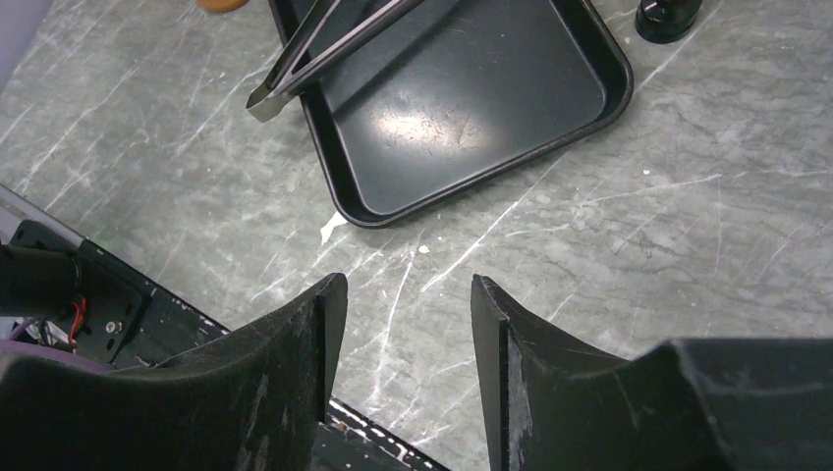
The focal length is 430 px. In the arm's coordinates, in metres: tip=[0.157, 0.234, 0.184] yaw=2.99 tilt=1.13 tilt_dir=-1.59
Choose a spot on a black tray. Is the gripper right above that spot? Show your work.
Black tray: at (490, 78)
Where the gripper would land: (483, 314)
Gap right in the picture: about 0.013 m
Gap up in the picture: about 0.190 m
Picture right, in the arm's axes = (cos(yaw), sin(yaw)) = (cos(2.99), sin(2.99)) = (-0.989, 0.151)
Picture up, in the arm's axes = (-sin(yaw), cos(yaw)) = (-0.151, -0.989)
Move = gap right * picture right + gap up * picture up = 0.013 * (-0.989, 0.151) + 0.190 * (-0.151, -0.989) = (-0.042, -0.186) m
New position = tip + move = (0.157, 0.234) + (-0.042, -0.186) = (0.115, 0.048) m
Distance to move = sqrt((-0.042)^2 + (-0.186)^2) = 0.191 m
Lined up (within 0.02 m)? 0.191 >= 0.02, so no
